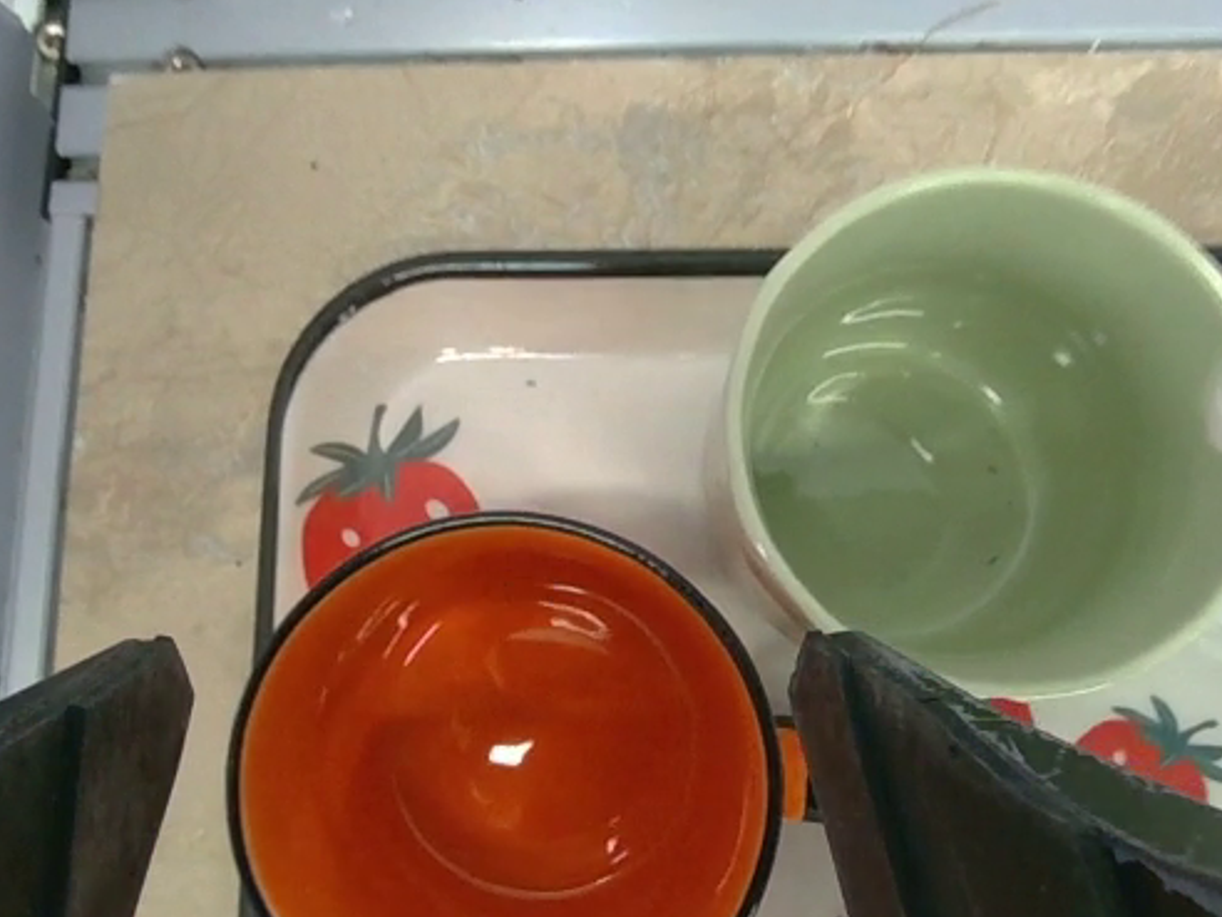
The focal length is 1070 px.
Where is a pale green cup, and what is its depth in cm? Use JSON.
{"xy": [1012, 485], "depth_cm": 24.6}
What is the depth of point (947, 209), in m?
0.181
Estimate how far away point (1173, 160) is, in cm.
26.5
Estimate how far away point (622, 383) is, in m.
0.265
